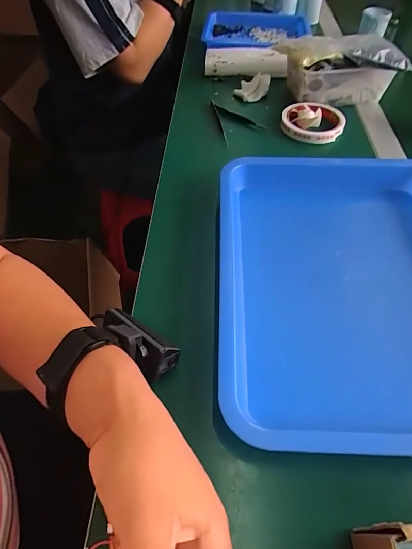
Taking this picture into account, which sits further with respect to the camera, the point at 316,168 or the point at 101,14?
the point at 101,14

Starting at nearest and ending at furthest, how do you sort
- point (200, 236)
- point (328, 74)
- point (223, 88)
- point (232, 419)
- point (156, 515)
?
point (156, 515)
point (232, 419)
point (200, 236)
point (328, 74)
point (223, 88)

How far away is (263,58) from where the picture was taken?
0.621m

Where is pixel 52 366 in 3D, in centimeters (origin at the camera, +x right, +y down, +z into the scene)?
(-10.5, 6.3, 23.8)

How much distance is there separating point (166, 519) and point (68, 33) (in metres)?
0.698

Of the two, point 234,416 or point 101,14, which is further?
point 101,14

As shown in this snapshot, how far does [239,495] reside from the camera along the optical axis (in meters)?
0.243

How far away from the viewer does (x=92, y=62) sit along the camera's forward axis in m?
0.588

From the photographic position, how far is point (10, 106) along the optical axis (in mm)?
1274

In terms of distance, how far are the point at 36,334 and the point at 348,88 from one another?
0.559 metres

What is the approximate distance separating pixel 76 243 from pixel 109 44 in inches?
16.11

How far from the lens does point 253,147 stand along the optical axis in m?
0.517

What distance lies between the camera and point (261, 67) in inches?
24.02

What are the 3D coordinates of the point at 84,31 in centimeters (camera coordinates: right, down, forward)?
(-20.1, -40.2, 57.3)

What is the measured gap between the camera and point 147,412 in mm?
199

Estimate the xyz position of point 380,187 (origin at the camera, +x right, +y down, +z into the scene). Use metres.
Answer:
(0.213, -0.107, 0.422)

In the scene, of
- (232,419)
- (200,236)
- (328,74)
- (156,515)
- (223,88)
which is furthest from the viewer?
(223,88)

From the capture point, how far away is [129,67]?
0.632 metres

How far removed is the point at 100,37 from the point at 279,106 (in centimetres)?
32.4

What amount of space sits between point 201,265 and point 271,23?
26.99 inches

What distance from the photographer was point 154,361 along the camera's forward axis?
26.8 cm

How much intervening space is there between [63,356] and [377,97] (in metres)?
0.600

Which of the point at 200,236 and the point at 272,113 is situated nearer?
the point at 200,236
